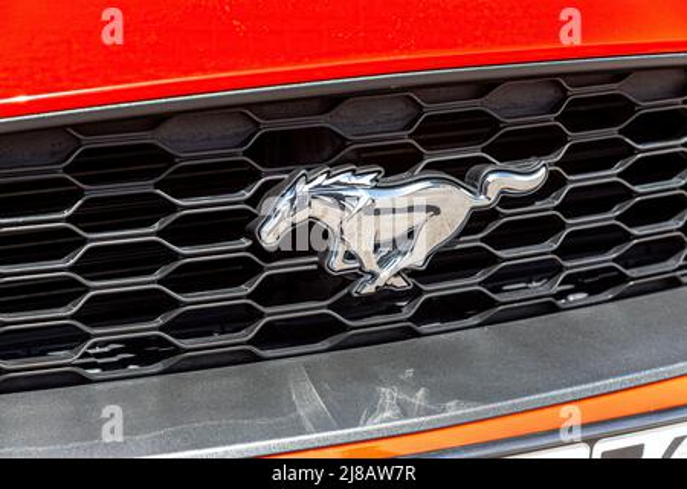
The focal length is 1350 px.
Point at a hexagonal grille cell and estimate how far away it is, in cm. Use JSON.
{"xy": [119, 164], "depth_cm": 95.5}
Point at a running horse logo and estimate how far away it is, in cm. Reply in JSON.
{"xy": [385, 214], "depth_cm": 97.5}
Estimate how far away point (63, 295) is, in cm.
98.7
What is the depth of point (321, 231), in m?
0.98
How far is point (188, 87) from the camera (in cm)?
88.9
